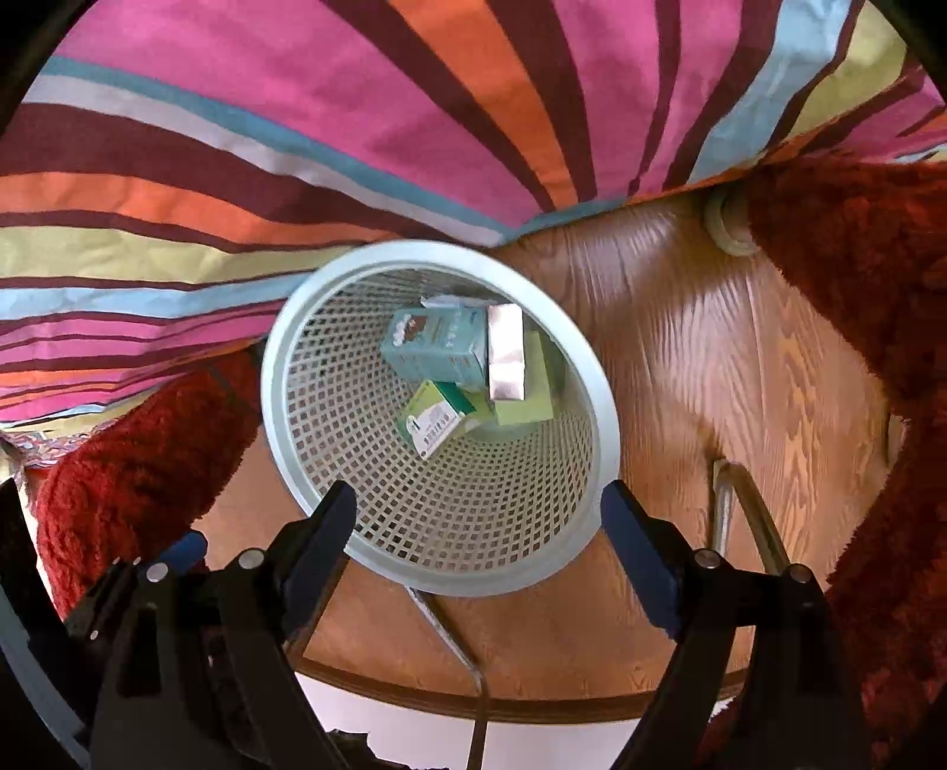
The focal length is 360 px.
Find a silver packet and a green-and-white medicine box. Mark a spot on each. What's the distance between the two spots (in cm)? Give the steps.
Silver packet: pixel (506, 356), depth: about 31.0 cm
Green-and-white medicine box: pixel (435, 418), depth: about 33.5 cm
Difference across the image: about 8.4 cm
Depth difference = 33.5 - 31.0 = 2.5 cm
Total distance = sqrt(difference across the image^2 + depth difference^2) = sqrt(8.4^2 + 2.5^2) = 8.8 cm
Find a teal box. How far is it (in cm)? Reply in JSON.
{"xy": [435, 347], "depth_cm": 31.1}
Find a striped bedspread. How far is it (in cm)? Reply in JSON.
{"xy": [296, 148], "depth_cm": 7.7}
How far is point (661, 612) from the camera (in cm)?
6.6
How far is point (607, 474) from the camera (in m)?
0.200
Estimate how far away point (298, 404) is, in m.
0.264
